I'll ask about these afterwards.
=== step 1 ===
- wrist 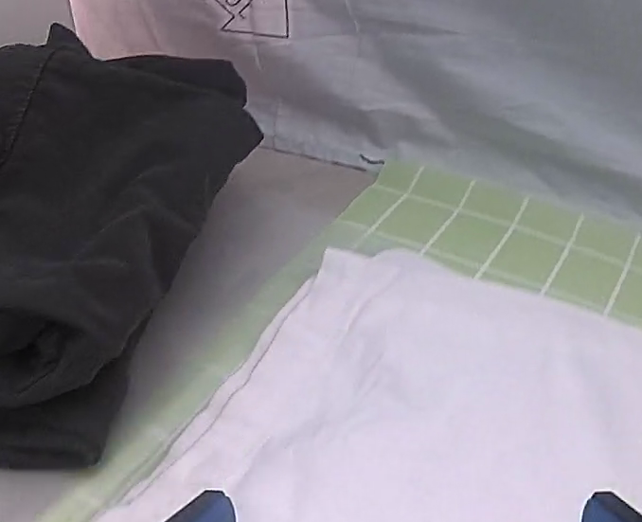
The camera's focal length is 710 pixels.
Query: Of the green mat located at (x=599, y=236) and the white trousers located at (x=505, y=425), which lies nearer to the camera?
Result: the white trousers
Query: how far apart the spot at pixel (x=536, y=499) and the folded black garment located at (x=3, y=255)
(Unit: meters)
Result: around 0.285 m
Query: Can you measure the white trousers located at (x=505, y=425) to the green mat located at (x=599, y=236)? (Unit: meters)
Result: around 0.164 m
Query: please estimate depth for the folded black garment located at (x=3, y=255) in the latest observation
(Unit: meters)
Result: around 0.343 m
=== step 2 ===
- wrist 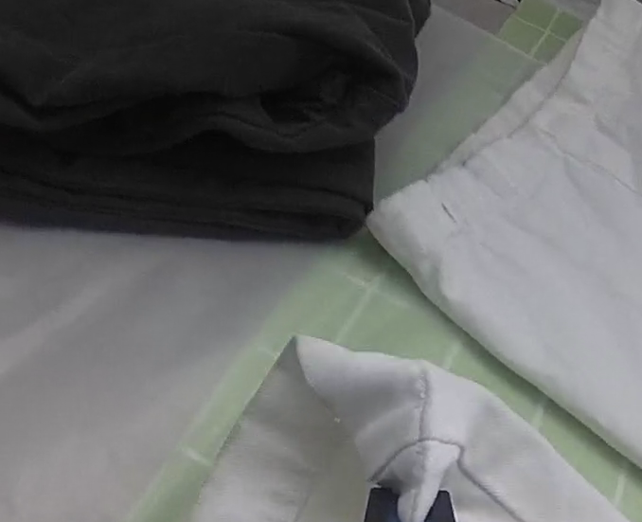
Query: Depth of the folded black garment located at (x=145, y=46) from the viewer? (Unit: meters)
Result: around 0.237 m
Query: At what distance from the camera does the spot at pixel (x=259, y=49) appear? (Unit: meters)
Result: around 0.237 m
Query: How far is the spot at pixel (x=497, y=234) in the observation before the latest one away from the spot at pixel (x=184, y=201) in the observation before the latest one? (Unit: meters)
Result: around 0.188 m
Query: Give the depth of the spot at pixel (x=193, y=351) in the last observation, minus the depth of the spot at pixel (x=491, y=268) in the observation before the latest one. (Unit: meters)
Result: -0.163 m
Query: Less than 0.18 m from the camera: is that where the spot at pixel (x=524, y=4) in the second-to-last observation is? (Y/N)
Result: N
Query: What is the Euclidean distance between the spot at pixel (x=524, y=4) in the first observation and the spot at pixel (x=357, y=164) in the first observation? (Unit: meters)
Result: around 0.165 m
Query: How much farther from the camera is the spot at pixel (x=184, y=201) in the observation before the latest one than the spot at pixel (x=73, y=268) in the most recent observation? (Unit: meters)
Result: 0.119 m
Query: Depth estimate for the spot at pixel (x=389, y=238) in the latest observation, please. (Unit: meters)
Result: around 0.269 m
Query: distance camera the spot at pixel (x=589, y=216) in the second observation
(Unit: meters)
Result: around 0.320 m
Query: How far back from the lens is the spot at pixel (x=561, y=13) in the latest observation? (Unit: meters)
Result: around 0.459 m
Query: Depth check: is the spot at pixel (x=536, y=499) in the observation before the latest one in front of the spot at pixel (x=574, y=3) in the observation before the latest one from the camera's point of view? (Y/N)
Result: Y
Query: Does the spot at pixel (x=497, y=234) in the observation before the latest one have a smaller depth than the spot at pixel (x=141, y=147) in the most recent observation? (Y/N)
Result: N
